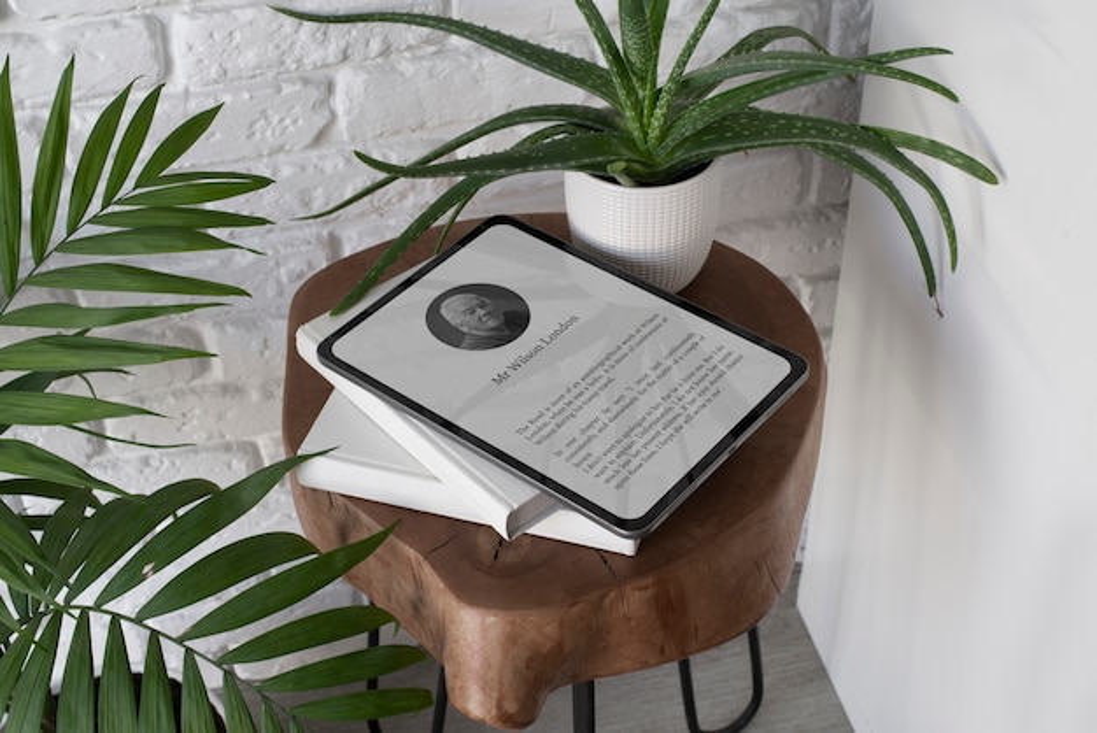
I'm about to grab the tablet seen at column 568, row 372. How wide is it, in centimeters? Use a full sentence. For the tablet seen at column 568, row 372, the width is 14.9 centimeters.
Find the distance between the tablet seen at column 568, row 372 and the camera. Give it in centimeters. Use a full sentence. From the lens, the tablet seen at column 568, row 372 is about 122.0 centimeters away.
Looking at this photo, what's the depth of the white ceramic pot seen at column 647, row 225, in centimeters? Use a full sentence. The estimated depth of the white ceramic pot seen at column 647, row 225 from the camera is 128.8 centimeters.
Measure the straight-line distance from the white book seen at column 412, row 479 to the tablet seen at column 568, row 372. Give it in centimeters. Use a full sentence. The 3D distance between the white book seen at column 412, row 479 and the tablet seen at column 568, row 372 comes to 12.0 centimeters.
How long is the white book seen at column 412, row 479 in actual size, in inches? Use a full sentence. The true length of the white book seen at column 412, row 479, not its pixel size, is 8.7 inches.
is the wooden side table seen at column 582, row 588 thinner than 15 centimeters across no
